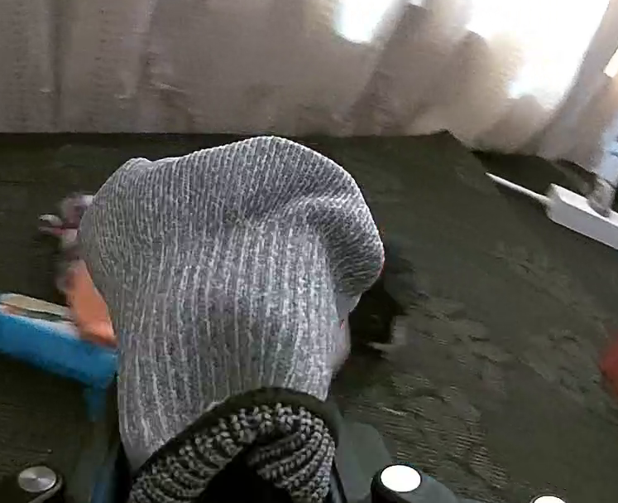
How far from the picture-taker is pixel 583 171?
73.6 cm

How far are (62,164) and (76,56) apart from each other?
0.297 ft

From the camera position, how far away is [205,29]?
1.315 ft

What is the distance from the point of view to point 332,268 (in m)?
0.11

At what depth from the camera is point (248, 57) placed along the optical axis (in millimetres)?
434

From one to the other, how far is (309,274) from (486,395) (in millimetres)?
241

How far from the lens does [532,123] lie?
0.58m

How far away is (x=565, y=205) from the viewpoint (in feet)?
1.76

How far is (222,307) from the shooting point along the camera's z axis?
0.296 ft

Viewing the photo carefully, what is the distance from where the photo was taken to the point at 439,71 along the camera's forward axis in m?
0.53

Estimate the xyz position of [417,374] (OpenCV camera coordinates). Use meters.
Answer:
(0.066, 0.073, 0.295)

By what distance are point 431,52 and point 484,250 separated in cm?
22.1

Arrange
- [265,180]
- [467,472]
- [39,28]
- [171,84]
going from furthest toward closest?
1. [171,84]
2. [39,28]
3. [467,472]
4. [265,180]

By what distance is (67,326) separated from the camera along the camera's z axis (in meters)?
0.21

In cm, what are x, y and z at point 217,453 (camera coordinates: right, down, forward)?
(-1.4, 3.2, 7.6)

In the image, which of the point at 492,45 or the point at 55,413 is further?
the point at 492,45

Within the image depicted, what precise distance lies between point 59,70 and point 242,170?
13.51 inches

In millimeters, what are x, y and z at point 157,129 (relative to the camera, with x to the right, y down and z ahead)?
(-139, -114, 450)

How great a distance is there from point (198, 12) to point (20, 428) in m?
0.35

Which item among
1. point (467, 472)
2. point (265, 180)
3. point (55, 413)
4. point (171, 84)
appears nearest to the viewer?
point (265, 180)

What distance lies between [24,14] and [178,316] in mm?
349

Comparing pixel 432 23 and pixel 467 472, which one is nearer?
pixel 467 472

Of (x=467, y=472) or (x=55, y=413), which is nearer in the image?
(x=55, y=413)
